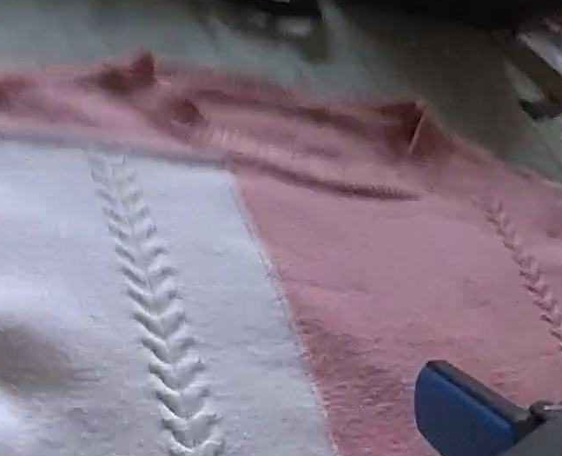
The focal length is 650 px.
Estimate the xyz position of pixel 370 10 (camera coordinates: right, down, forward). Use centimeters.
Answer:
(8.9, -20.6, 59.3)

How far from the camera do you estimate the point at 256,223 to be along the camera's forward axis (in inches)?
11.66

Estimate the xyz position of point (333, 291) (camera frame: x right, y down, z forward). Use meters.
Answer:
(0.024, 0.028, 0.286)

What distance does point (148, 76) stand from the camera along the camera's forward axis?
338 mm

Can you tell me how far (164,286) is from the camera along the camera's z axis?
247mm

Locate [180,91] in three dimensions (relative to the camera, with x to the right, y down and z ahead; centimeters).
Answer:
(-5.3, -7.3, 34.0)

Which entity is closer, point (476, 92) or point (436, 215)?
point (436, 215)

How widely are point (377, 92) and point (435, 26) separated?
22.4cm

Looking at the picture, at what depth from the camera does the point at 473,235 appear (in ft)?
1.232

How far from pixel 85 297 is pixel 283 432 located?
0.283ft

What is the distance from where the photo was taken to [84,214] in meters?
0.254

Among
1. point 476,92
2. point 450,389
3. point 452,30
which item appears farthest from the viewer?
point 452,30

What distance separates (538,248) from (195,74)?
24.2cm

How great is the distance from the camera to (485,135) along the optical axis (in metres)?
0.506

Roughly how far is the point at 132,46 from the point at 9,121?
0.405 feet

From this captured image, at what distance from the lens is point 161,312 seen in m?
0.237

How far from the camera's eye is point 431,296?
1.034 feet

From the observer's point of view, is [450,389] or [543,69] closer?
[450,389]

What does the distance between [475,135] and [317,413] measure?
32.5cm

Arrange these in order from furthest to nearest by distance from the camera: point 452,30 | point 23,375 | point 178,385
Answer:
point 452,30
point 178,385
point 23,375

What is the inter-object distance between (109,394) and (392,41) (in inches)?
17.71

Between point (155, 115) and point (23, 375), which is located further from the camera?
point (155, 115)

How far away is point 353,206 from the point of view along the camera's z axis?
341 mm
